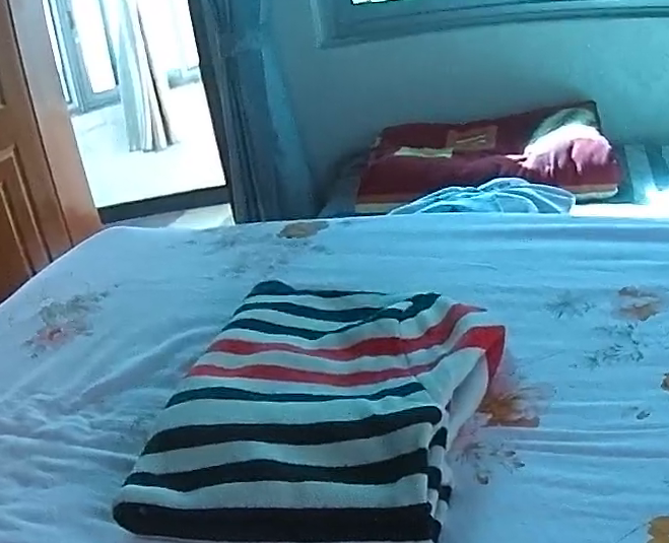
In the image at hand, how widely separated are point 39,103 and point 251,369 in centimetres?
250.8

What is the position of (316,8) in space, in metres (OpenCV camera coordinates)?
(-0.082, -0.816, 2.254)

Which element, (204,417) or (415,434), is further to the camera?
(204,417)

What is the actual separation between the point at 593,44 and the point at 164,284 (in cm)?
163.4

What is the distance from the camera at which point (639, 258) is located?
72.6 cm

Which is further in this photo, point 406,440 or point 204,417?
point 204,417

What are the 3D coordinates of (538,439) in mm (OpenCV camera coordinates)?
(140, 115, 500)

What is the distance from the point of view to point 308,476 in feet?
1.487

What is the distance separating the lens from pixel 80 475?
0.571m

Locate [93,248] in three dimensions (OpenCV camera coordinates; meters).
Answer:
(-0.336, -0.043, 1.025)

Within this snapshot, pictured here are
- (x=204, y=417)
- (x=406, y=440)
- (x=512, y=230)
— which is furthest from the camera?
(x=512, y=230)

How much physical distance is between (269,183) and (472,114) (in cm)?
63.9

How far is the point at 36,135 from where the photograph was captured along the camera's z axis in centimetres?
268.2

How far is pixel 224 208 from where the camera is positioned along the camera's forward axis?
3.392 m

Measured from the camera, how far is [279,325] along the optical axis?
25.08 inches

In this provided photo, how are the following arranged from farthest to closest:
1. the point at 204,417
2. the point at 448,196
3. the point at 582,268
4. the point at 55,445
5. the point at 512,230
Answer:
the point at 448,196, the point at 512,230, the point at 582,268, the point at 55,445, the point at 204,417

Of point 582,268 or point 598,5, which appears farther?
point 598,5

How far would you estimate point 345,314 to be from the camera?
667 mm

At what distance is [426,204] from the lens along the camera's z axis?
1.317 metres

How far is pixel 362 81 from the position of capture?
2.272 metres

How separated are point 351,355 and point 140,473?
0.181 metres

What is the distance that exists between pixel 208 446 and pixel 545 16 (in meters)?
1.906

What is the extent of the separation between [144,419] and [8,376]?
0.219m
